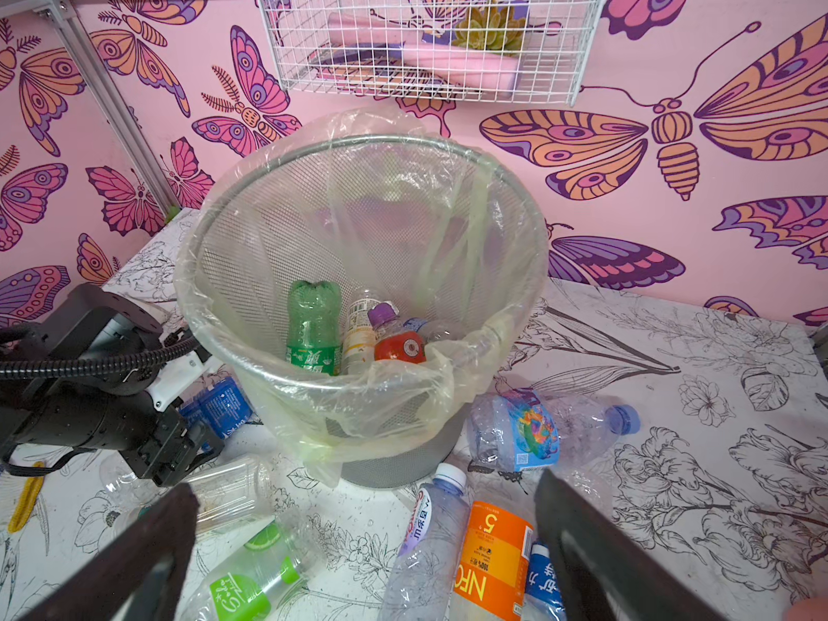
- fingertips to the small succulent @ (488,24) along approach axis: 29.5 centimeters
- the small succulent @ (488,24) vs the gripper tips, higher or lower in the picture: Higher
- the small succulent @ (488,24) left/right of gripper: Right
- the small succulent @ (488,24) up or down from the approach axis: Up
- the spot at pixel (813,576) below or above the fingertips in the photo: Below
